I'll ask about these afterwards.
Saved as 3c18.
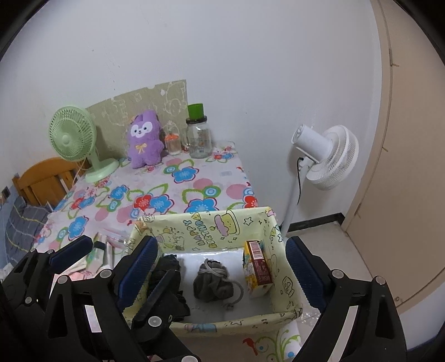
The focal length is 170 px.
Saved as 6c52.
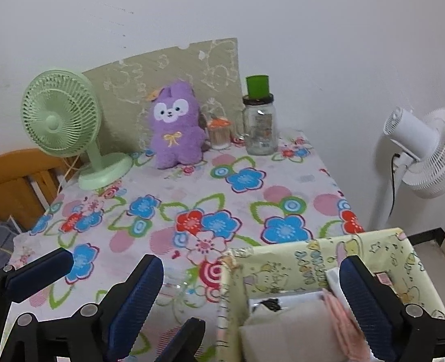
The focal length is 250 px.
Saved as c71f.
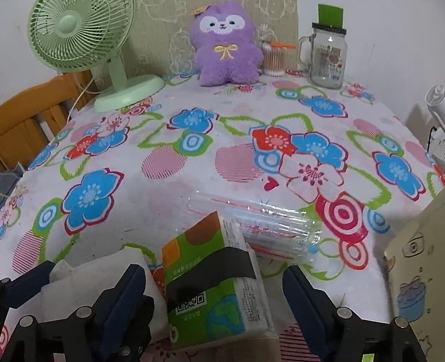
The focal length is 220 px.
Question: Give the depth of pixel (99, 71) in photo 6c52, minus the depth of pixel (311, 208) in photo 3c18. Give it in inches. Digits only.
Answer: -16.3

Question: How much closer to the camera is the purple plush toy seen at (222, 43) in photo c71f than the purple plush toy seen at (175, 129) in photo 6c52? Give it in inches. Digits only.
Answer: 8.8

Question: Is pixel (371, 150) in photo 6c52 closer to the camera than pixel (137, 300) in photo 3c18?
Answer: No.

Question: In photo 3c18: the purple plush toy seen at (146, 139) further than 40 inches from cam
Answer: No.

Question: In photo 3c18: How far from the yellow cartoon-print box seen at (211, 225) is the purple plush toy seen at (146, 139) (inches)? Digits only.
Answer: 18.2

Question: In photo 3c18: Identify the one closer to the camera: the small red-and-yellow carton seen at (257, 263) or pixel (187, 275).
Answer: small red-and-yellow carton seen at (257, 263)

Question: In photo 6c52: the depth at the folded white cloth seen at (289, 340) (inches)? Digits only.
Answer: 6.8

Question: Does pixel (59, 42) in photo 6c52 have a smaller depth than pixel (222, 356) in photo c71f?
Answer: No.

